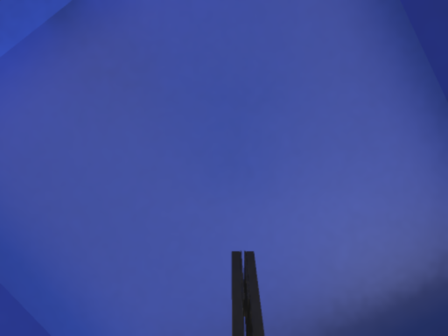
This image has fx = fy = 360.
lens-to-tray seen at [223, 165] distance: 19.3 cm.
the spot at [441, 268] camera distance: 20.9 cm.
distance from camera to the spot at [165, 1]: 16.9 cm.
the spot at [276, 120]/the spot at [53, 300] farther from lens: The spot at [53, 300].
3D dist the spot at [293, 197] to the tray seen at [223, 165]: 4.2 cm.
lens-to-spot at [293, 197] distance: 19.7 cm.
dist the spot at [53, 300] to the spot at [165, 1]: 18.5 cm.
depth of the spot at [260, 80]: 17.9 cm.
